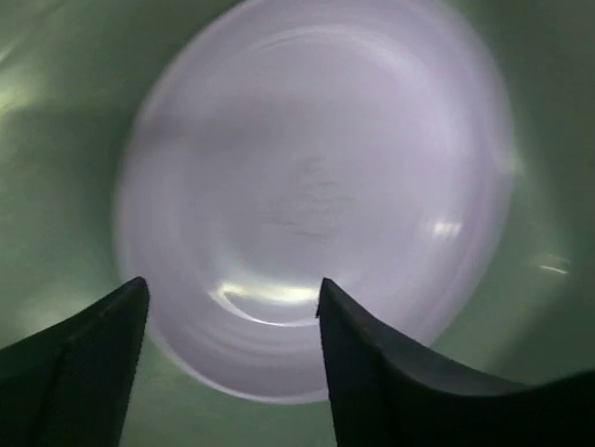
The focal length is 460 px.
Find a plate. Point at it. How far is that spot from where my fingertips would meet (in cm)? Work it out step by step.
Where the fingertips would meet: at (230, 285), depth: about 14.9 cm
Plate: at (314, 184), depth: about 22.2 cm
Ahead = object depth - fingertip depth = 22.2 - 14.9 = 7.3 cm
Right of the fingertips: about 3.8 cm
Down from the fingertips: about -4.1 cm
Straight-line distance = sqrt(ahead^2 + right^2 + down^2) = sqrt(7.3^2 + 3.8^2 + (-4.1)^2) = 9.2 cm
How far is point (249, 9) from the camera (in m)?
0.186
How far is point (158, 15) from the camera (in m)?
0.175
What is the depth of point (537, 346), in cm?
30.5
